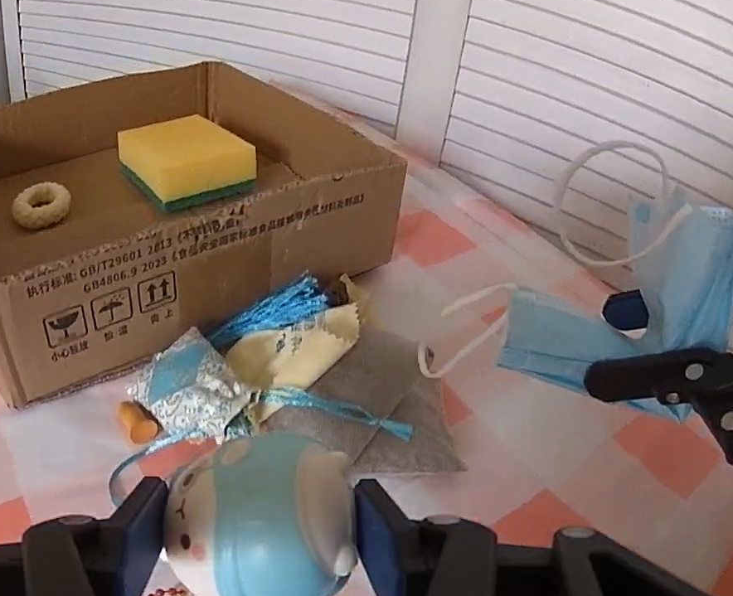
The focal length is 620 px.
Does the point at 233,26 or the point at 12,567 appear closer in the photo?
the point at 12,567

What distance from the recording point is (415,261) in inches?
16.51

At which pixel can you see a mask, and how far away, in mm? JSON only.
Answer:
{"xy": [675, 278], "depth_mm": 206}

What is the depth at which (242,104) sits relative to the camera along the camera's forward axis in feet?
1.586

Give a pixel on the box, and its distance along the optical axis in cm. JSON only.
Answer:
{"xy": [186, 286], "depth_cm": 29.7}

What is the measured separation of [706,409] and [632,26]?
38.2 centimetres

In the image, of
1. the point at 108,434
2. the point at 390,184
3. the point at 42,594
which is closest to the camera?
the point at 42,594

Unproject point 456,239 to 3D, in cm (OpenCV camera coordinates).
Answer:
(6.6, -4.3, 45.0)

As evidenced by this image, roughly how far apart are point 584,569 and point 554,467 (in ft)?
0.756

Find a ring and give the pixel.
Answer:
(41, 203)

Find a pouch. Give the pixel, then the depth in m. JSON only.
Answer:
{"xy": [186, 390], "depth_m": 0.261}

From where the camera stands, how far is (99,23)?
766 mm

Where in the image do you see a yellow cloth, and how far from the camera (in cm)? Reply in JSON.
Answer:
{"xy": [293, 348], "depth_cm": 27.7}

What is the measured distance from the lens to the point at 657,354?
213mm

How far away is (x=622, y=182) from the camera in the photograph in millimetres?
516

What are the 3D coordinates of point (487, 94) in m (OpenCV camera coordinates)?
(0.115, -0.186, 0.541)

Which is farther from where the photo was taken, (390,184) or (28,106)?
(28,106)

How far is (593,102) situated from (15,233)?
1.533 feet

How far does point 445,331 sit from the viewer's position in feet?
1.207

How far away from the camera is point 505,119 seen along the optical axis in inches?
21.41

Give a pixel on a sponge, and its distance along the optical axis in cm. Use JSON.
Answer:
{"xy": [186, 162], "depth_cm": 38.3}

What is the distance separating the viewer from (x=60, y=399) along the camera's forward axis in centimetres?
27.8

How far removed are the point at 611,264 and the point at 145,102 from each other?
43.2 centimetres
